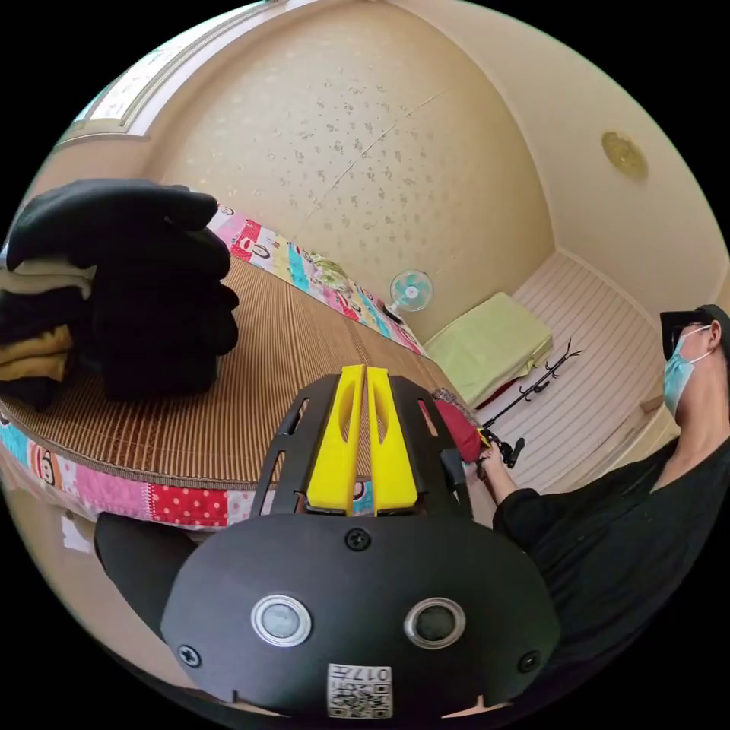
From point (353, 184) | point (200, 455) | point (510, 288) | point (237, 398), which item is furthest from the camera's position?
point (510, 288)

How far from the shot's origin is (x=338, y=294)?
53.57 inches

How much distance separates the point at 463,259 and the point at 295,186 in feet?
6.01

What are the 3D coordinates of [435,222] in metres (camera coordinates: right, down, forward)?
(0.644, -1.412, 1.673)

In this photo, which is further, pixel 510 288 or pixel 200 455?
pixel 510 288

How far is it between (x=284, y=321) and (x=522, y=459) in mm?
3113

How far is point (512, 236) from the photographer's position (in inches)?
76.72

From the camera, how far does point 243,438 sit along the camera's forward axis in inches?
13.86

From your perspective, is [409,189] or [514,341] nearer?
[409,189]

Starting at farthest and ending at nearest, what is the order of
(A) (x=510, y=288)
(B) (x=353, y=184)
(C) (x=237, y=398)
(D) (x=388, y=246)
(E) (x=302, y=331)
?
(A) (x=510, y=288)
(D) (x=388, y=246)
(B) (x=353, y=184)
(E) (x=302, y=331)
(C) (x=237, y=398)

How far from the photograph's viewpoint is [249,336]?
54.6cm

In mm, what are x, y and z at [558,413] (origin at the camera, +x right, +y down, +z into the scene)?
(2429, 514, 2046)

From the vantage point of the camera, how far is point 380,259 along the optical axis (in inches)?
71.71

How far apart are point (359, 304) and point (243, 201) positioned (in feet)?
3.94

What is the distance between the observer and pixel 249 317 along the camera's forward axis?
0.60 m

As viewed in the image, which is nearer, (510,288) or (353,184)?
(353,184)

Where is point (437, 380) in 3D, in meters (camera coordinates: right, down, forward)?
(0.522, 0.058, 1.538)

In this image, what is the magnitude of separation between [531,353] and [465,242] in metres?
1.51

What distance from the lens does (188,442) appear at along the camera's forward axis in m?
0.27

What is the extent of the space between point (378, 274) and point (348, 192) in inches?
31.50

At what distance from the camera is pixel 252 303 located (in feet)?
2.16

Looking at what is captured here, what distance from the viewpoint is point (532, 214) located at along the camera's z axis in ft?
5.74

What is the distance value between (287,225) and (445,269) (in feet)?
5.40
